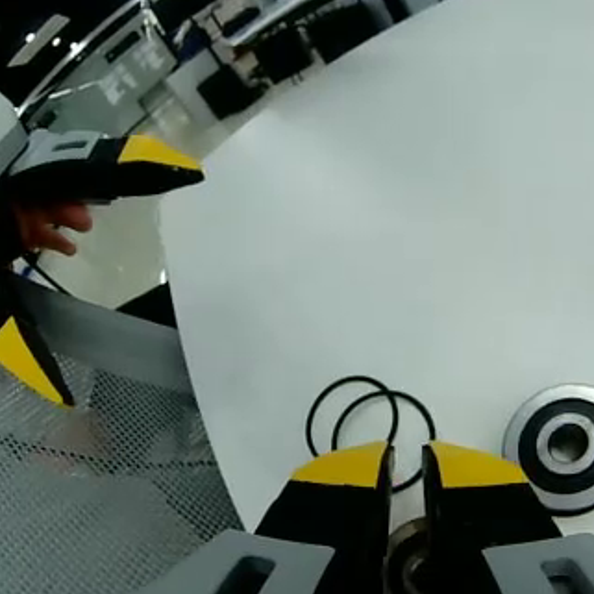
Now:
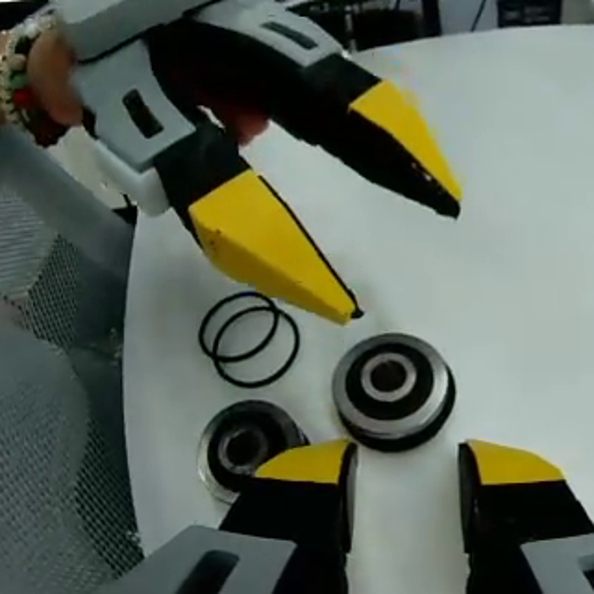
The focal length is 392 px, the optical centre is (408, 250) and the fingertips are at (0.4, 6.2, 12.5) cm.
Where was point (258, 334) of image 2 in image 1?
[384, 425]
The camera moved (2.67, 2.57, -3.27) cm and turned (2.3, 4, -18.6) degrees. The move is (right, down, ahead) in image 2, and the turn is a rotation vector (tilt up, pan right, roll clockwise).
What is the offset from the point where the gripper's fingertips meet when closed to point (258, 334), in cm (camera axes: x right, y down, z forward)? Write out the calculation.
Same point in image 1: (384, 425)
Lens distortion: large, but it has little effect on this depth
With the camera's turn undone = (384, 425) rotated by (-2.3, -4, 18.6) degrees = (297, 424)
Shift in y = 424 - 334 = 90 px
Pixels from centre = 424 - 250 = 174 px
Depth = (focal length × move down - pixels from centre × move ahead) / shift = (392 × 2.57 - 174 × (-3.27)) / 90 = (1007.44 - (-568.98)) / 90 = 1576.42 / 90 = 17.5 cm
Right of the camera ≈ -7.2 cm
Down from the camera ≈ 4.0 cm
Offset = (right, down, depth) - fingertips = (-7.2, 4.0, 17.5) - (0.4, 6.2, 12.5) = (-7.6, -2.2, 5.0) cm
Between the fingers? no
